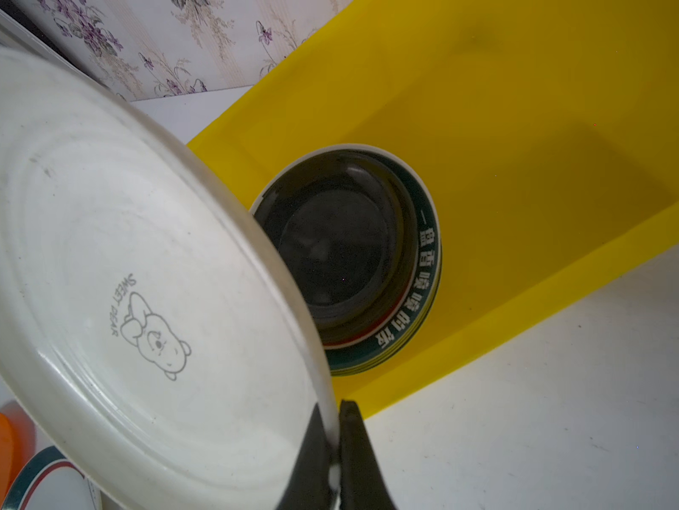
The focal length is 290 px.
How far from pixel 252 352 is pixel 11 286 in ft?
0.449

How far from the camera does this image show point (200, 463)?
14.5 cm

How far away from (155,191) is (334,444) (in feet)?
0.304

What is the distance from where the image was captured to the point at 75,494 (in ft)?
0.991

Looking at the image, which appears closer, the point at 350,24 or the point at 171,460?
the point at 171,460

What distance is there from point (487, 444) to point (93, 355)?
0.801ft

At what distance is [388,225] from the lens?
0.222m

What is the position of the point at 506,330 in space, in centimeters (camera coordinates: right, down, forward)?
(7.3, 3.1, 12.7)

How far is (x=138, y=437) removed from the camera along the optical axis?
0.504 ft

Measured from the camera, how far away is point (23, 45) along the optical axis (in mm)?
429

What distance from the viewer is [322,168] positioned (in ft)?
0.831

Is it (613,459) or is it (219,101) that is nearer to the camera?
(613,459)

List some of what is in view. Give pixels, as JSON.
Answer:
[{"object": "glossy black plate", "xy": [338, 247]}]

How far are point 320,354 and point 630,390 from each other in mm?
217

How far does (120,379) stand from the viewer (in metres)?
0.149

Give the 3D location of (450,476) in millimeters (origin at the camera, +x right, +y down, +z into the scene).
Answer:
(75, 141, 198)

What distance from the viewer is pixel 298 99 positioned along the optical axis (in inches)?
9.77

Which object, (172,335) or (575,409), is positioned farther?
(575,409)
